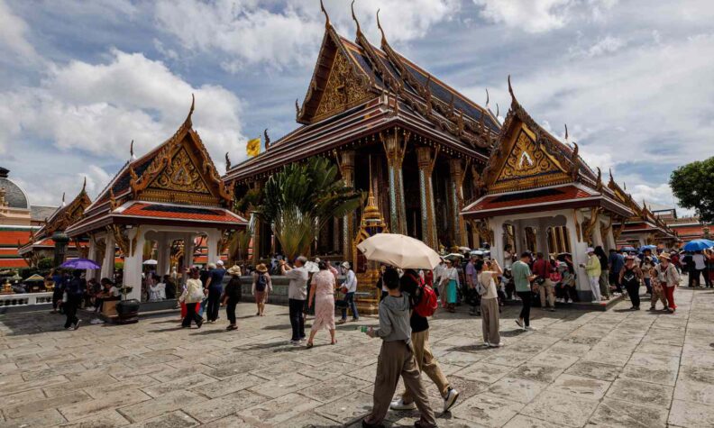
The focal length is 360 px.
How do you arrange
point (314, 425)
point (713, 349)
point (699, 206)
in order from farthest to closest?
1. point (699, 206)
2. point (713, 349)
3. point (314, 425)

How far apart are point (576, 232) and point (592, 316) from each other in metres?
2.26

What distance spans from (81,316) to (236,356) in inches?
318

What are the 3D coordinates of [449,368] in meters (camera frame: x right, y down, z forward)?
(1.12, 1.87, 4.35)

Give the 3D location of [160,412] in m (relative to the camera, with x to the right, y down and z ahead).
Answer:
(-1.76, 1.78, 3.22)

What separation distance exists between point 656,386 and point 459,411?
83.4 inches

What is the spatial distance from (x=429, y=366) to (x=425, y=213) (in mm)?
11638

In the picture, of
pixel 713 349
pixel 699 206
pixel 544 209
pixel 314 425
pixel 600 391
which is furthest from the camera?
pixel 699 206

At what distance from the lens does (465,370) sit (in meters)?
4.23

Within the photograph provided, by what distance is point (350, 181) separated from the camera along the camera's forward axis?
15305 millimetres

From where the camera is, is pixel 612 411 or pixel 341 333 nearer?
pixel 612 411

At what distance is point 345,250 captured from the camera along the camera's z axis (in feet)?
48.9

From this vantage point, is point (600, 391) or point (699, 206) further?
point (699, 206)

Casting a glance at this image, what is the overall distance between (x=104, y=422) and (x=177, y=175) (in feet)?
29.6

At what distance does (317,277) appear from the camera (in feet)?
19.7

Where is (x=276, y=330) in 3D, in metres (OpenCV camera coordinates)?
(-1.59, 2.30, 7.10)

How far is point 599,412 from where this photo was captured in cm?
301

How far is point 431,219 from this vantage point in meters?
14.4

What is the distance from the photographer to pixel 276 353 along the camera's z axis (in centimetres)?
525

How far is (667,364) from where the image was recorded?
4.20 meters

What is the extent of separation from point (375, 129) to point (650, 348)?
1089 cm

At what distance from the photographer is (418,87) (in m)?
20.6

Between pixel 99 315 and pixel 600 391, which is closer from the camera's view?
pixel 600 391
